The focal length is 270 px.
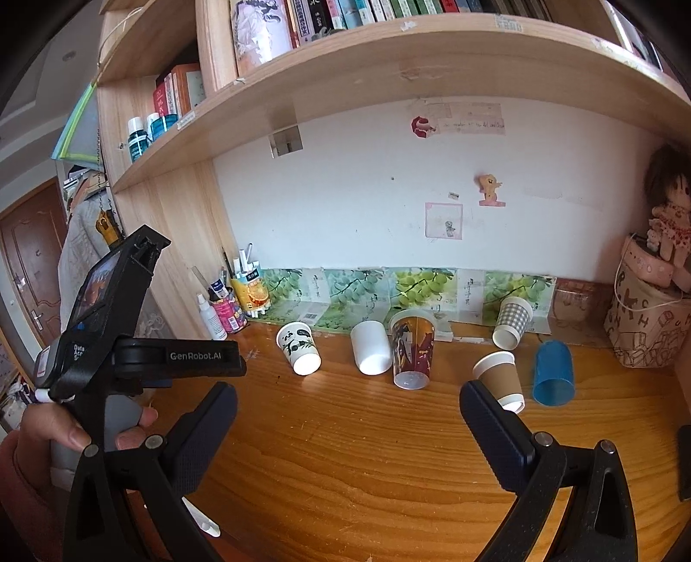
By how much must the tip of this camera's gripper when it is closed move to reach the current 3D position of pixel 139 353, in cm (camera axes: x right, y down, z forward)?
(-11.6, -1.0, -1.8)

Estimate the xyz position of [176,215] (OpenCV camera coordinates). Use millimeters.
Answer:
(-408, -210, 510)

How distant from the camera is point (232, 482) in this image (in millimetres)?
304

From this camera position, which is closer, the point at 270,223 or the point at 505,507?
the point at 505,507

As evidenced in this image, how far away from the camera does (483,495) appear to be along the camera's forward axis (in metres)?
0.23

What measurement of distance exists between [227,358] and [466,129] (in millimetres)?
475

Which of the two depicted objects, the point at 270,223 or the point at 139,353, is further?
the point at 270,223

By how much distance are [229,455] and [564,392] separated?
1.741 feet

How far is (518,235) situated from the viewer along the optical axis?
1.360 feet

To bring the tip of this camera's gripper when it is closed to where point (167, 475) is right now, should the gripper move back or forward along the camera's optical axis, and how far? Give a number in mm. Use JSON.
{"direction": "back", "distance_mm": 76}

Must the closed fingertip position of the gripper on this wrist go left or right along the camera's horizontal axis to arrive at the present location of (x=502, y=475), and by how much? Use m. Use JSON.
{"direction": "right", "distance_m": 0.049}

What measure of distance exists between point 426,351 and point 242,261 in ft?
1.58

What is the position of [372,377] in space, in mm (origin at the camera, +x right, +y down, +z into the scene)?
(39, 124, 450)

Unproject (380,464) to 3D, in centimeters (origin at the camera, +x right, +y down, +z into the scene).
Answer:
(4.2, 21.2, 31.0)

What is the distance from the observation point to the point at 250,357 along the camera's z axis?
0.56m

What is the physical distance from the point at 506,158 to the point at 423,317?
0.32 meters

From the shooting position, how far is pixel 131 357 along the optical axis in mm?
107

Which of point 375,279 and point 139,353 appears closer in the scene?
point 139,353

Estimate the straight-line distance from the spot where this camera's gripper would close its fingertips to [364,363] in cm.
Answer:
30.8

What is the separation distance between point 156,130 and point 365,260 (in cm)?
54.1

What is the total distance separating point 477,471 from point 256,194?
70.2cm

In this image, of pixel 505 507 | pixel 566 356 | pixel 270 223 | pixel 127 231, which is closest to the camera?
pixel 505 507

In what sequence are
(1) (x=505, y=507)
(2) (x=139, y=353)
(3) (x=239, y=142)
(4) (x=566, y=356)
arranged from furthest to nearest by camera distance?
(3) (x=239, y=142) > (4) (x=566, y=356) > (1) (x=505, y=507) > (2) (x=139, y=353)

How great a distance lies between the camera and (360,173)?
47.6cm

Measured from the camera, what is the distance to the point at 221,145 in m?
0.43

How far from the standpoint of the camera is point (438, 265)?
51.7cm

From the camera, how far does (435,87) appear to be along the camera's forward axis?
0.27 m
